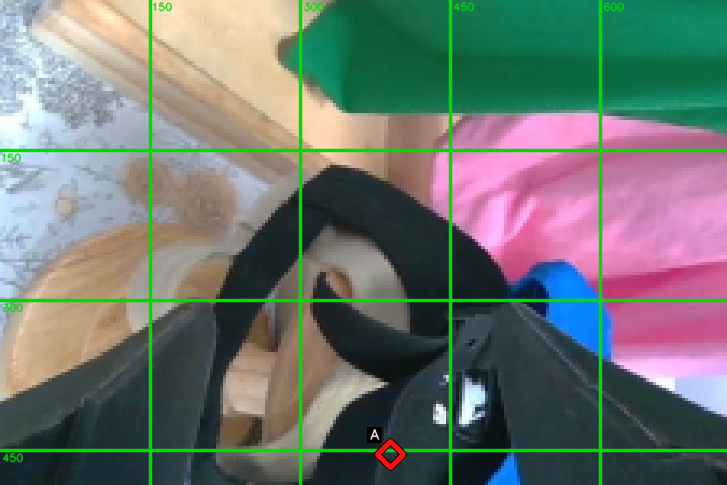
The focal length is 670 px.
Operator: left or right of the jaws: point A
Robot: Right
